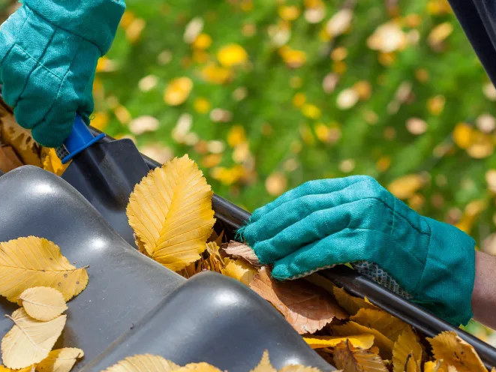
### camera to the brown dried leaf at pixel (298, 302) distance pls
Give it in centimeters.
From where the picture was taken, the brown dried leaf at pixel (298, 302) is about 71.3 cm away.

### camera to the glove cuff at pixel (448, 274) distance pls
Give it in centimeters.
From where the picture was taken, the glove cuff at pixel (448, 274) is about 75.7 cm away.

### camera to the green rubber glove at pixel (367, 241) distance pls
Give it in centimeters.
From where the picture was taken, the green rubber glove at pixel (367, 241) is about 72.2 cm away.

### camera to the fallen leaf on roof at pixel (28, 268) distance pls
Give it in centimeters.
From where the picture was taken, the fallen leaf on roof at pixel (28, 268) is about 66.0 cm away.

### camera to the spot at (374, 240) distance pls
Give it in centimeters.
From where the picture was taken, the spot at (374, 240) is about 72.6 cm away.

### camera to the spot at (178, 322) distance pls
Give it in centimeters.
From where the picture was taken, the spot at (178, 322) is about 61.0 cm away.

